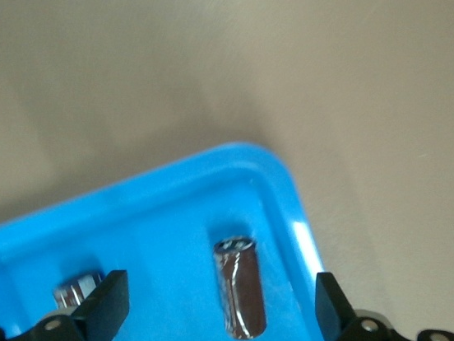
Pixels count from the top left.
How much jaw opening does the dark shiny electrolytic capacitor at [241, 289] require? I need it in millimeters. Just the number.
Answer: 28
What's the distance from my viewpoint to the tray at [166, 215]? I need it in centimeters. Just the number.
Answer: 22.7
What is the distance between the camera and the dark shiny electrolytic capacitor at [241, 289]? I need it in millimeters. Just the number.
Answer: 209
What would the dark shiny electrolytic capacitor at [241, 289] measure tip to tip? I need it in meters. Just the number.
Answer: 0.069
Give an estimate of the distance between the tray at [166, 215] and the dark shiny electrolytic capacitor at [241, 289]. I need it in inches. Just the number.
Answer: 2.9
